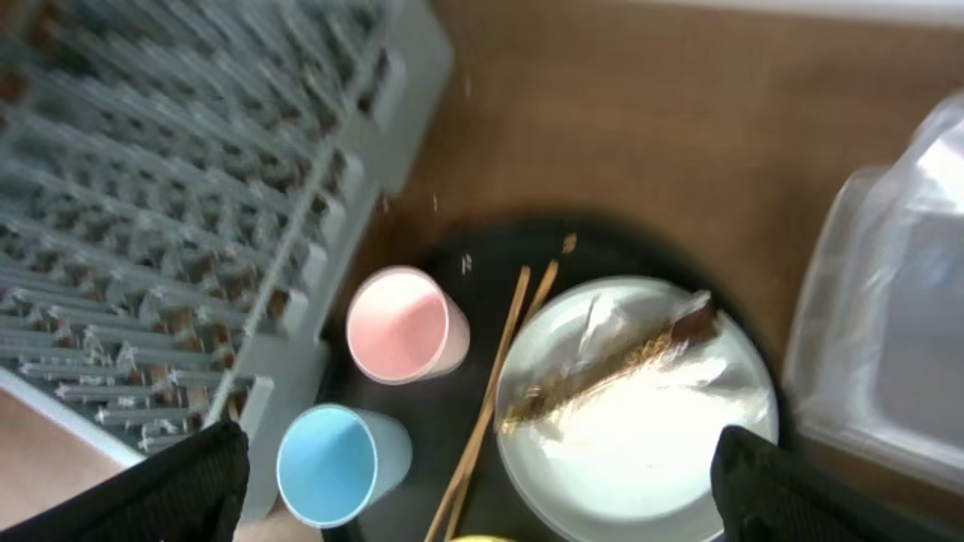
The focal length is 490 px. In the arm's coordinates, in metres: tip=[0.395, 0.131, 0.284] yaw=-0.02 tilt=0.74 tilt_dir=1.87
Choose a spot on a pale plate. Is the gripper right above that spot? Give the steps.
Pale plate: at (618, 502)
Going straight down, the gripper lands at: (585, 415)
Gap right in the picture ~ 0.020 m
Gap up in the picture ~ -0.059 m
Picture right, in the arm's axes = (cos(yaw), sin(yaw)) = (cos(-0.02), sin(-0.02)) = (1.000, -0.020)
Picture up, in the arm's axes = (-sin(yaw), cos(yaw)) = (0.020, 1.000)
Move = gap right * picture right + gap up * picture up = 0.020 * (1.000, -0.020) + (-0.059) * (0.020, 1.000) = (0.019, -0.059) m
New position = tip + move = (0.395, 0.131) + (0.019, -0.059) = (0.414, 0.072) m
Length of the move = sqrt(0.019**2 + (-0.059)**2) = 0.062 m
Lined up (within 0.02 m)? 0.062 >= 0.02, so no
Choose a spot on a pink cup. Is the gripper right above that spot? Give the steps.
Pink cup: at (407, 321)
Going straight down, the gripper lands at: (585, 415)
Gap right in the picture ~ -0.124 m
Gap up in the picture ~ 0.068 m
Picture right, in the arm's axes = (cos(yaw), sin(yaw)) = (cos(-0.02), sin(-0.02)) = (1.000, -0.020)
Picture up, in the arm's axes = (-sin(yaw), cos(yaw)) = (0.020, 1.000)
Move = gap right * picture right + gap up * picture up = -0.124 * (1.000, -0.020) + 0.068 * (0.020, 1.000) = (-0.123, 0.070) m
New position = tip + move = (0.395, 0.131) + (-0.123, 0.070) = (0.272, 0.201) m
Length of the move = sqrt((-0.123)**2 + 0.070**2) = 0.142 m
Lined up (within 0.02 m)? 0.142 >= 0.02, so no
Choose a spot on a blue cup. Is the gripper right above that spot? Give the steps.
Blue cup: at (347, 444)
Going straight down, the gripper lands at: (585, 415)
Gap right in the picture ~ -0.181 m
Gap up in the picture ~ -0.024 m
Picture right, in the arm's axes = (cos(yaw), sin(yaw)) = (cos(-0.02), sin(-0.02)) = (1.000, -0.020)
Picture up, in the arm's axes = (-sin(yaw), cos(yaw)) = (0.020, 1.000)
Move = gap right * picture right + gap up * picture up = -0.181 * (1.000, -0.020) + (-0.024) * (0.020, 1.000) = (-0.181, -0.020) m
New position = tip + move = (0.395, 0.131) + (-0.181, -0.020) = (0.214, 0.111) m
Length of the move = sqrt((-0.181)**2 + (-0.020)**2) = 0.182 m
Lined up (within 0.02 m)? 0.182 >= 0.02, so no
